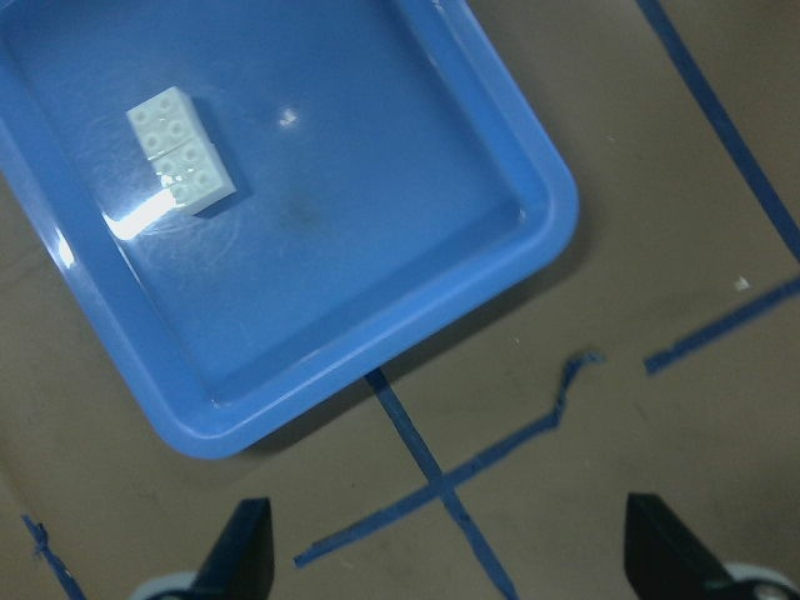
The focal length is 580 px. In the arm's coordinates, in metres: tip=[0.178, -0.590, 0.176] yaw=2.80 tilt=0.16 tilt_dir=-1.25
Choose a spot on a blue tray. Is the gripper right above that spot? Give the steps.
Blue tray: at (401, 180)
Going straight down, the gripper lands at: (454, 409)
Gap right in the picture ≈ -0.029 m
Gap up in the picture ≈ 0.134 m
Picture right, in the arm's axes = (cos(yaw), sin(yaw)) = (cos(2.80), sin(2.80)) = (-0.942, 0.335)
Picture up, in the arm's axes = (-sin(yaw), cos(yaw)) = (-0.335, -0.942)
Move = gap right · picture right + gap up · picture up = -0.029 · (-0.942, 0.335) + 0.134 · (-0.335, -0.942) = (-0.018, -0.136) m
Goal = tip + move = (0.178, -0.590) + (-0.018, -0.136) = (0.160, -0.726) m
Length of the move = √((-0.018)² + (-0.136)²) = 0.137 m
Lined up (within 0.02 m)? 0.137 ≥ 0.02, so no
